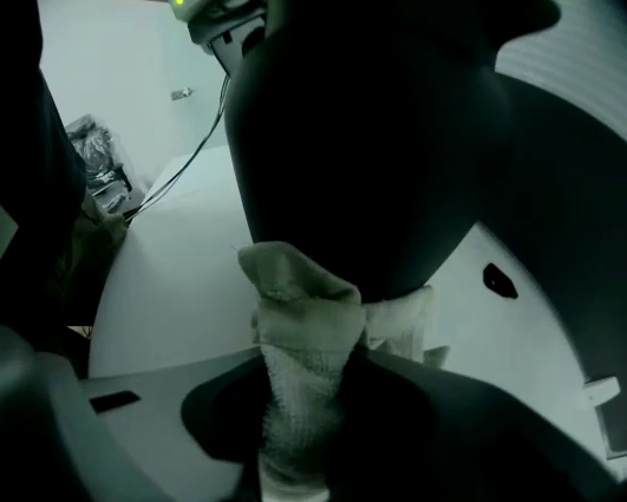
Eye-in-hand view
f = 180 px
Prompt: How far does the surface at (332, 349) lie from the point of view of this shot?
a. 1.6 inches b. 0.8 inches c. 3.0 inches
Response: c

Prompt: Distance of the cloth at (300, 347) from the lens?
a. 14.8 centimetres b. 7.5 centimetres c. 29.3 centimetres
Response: b

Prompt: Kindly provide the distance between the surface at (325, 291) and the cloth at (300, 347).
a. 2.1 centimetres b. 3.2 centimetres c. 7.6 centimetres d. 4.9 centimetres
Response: b

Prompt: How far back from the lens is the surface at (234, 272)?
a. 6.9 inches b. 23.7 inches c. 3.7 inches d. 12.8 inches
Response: a

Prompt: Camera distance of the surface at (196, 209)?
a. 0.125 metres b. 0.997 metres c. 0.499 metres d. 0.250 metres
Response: d

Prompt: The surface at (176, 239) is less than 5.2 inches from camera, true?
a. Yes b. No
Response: b

